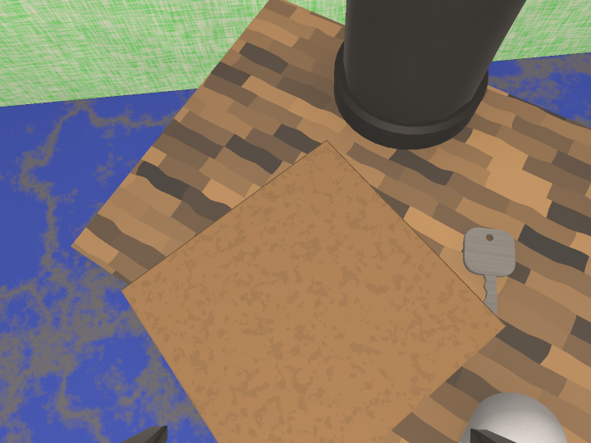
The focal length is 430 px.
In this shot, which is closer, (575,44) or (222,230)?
(222,230)

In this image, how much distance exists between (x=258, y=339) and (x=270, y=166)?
123 millimetres

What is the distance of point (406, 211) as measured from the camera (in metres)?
0.24

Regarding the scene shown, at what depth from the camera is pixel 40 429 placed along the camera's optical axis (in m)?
0.22

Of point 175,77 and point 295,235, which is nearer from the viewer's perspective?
point 295,235

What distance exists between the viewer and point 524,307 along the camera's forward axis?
22.2 cm

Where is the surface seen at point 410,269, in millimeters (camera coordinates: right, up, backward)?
(45, -19, -169)

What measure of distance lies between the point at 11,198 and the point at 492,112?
29.9cm

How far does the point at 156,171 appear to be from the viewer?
0.26 m

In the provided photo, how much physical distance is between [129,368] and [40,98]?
67.5cm

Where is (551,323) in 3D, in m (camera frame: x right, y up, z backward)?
(0.129, -0.051, -0.218)

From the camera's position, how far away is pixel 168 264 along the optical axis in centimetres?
17.6

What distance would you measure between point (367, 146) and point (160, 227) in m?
0.13

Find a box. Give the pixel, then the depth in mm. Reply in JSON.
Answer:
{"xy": [309, 312], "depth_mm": 166}

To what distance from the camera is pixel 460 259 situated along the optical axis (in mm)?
232

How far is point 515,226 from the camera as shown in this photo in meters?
0.24

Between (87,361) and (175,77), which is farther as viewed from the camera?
(175,77)

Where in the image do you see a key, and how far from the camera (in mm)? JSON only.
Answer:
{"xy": [489, 258], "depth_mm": 228}

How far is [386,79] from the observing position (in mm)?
214
